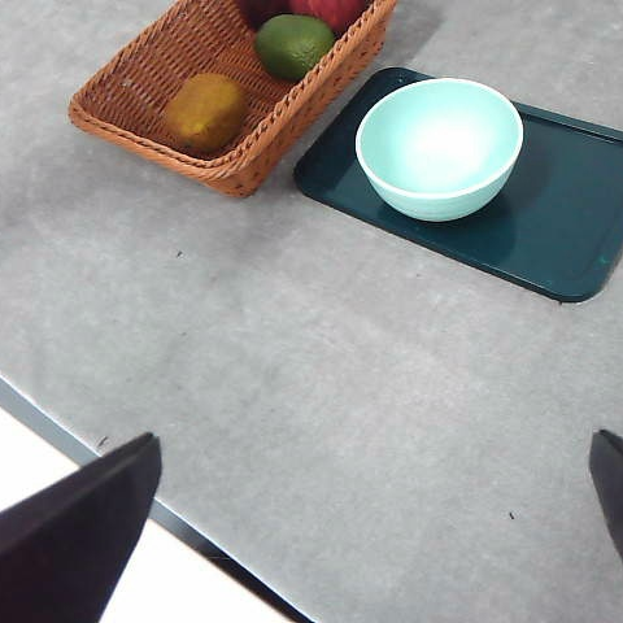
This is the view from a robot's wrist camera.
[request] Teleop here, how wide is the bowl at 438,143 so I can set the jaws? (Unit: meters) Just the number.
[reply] 0.120
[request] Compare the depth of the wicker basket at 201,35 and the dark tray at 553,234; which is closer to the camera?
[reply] dark tray
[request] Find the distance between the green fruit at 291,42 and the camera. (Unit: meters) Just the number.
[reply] 0.505
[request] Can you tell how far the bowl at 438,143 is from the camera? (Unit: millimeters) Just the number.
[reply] 474
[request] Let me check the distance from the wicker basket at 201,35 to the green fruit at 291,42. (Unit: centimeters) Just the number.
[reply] 11.6
